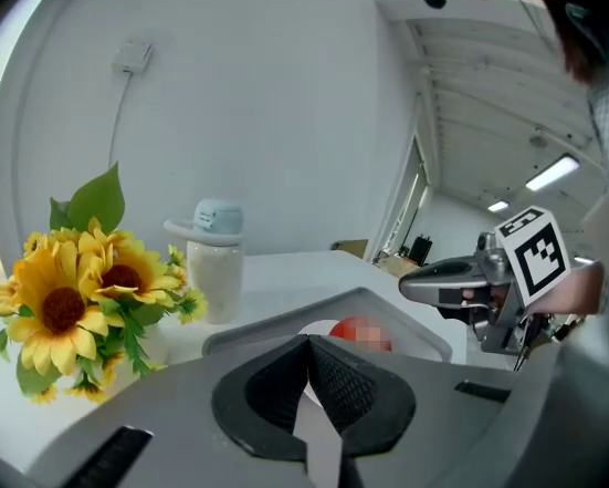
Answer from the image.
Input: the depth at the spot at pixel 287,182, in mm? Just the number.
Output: 650
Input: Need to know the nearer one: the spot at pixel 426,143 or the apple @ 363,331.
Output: apple @ 363,331
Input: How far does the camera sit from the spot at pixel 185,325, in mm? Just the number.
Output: 204
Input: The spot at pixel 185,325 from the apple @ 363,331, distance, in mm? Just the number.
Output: 253
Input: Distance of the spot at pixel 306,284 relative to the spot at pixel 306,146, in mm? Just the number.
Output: 555
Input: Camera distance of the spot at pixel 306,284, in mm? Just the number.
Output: 416
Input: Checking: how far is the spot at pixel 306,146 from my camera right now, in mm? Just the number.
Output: 643
